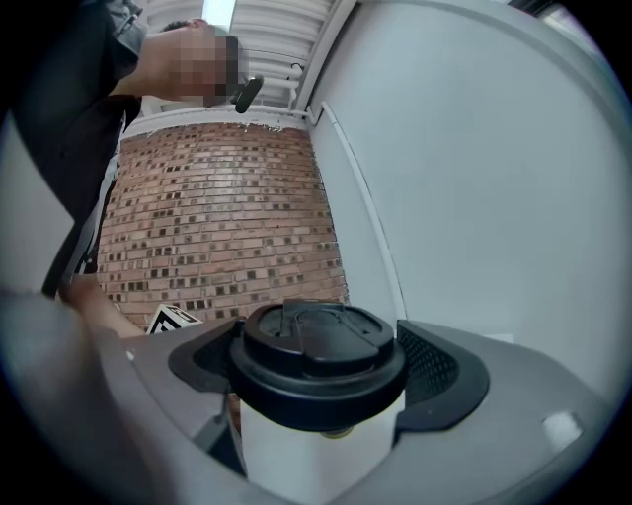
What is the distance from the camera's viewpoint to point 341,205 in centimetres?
93.5

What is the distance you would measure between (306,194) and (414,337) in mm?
1073

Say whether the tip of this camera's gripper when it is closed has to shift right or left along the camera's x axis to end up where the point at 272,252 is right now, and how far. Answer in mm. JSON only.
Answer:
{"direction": "left", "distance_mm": 272}

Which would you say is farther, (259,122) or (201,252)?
(259,122)

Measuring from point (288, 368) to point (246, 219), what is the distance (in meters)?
0.912

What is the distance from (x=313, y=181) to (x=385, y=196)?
0.663 m

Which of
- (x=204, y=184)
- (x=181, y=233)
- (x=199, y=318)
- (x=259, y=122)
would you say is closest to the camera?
(x=199, y=318)

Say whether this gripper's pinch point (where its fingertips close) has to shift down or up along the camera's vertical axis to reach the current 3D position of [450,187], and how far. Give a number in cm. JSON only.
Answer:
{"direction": "up", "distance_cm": 24.0}

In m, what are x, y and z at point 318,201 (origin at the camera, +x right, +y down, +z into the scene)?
(-0.014, -0.339, 1.064)

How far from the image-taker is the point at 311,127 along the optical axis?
1.214 m

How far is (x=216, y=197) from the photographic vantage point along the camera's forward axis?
2.605ft

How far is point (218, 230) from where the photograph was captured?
755 mm

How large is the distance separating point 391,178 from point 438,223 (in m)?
0.279

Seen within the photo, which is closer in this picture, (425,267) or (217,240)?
(425,267)

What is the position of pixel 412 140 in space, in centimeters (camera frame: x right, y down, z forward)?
(34.6, -40.6, 43.9)

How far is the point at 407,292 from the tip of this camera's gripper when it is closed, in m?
0.588

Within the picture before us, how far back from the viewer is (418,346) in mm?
74

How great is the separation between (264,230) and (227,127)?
1.047 metres

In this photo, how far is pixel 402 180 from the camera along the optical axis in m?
0.520

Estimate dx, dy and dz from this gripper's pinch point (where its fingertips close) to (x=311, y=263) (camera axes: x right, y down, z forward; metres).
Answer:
(-0.047, 0.045, 0.807)

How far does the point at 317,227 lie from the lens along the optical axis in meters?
1.001

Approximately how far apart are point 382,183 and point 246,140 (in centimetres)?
112.1

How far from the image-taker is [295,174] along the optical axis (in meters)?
1.062

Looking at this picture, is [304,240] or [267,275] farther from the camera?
[304,240]

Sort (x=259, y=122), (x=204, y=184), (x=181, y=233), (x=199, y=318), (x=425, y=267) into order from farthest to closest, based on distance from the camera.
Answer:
(x=259, y=122) → (x=204, y=184) → (x=181, y=233) → (x=199, y=318) → (x=425, y=267)

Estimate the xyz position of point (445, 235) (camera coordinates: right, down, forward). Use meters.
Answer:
(0.403, -0.041, 0.397)

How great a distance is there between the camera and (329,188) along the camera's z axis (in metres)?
1.051
